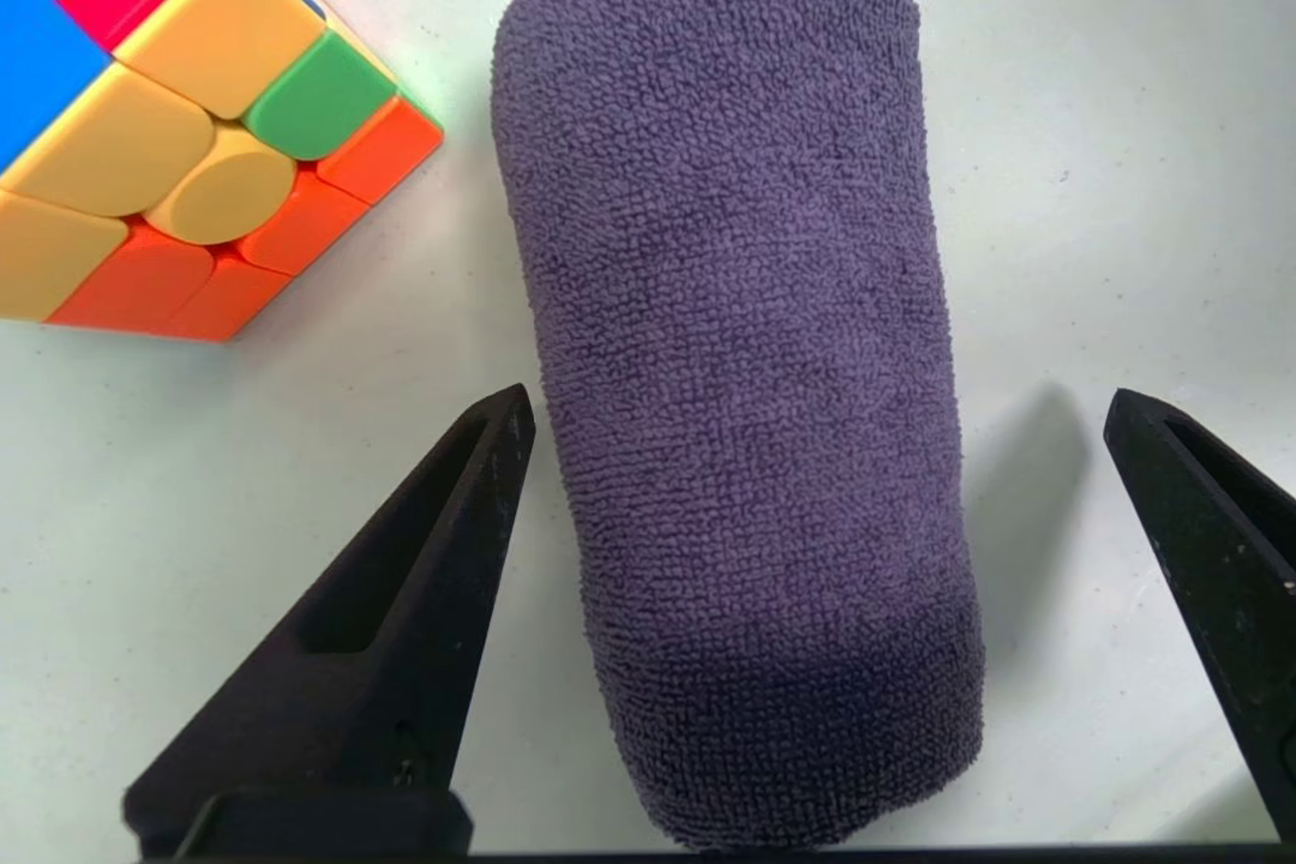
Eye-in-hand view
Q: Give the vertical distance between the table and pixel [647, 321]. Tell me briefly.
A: It's 4.4 cm up.
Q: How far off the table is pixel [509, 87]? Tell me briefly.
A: It's 3.8 cm up.
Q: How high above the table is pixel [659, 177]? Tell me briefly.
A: It's 4.5 cm up.
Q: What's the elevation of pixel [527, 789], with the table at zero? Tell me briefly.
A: It's 0.0 cm up.
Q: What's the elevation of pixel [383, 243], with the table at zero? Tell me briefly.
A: It's 0.0 cm up.
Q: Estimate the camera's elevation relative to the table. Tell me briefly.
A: It's 13.6 cm up.
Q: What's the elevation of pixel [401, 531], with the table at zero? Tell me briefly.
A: It's 4.8 cm up.
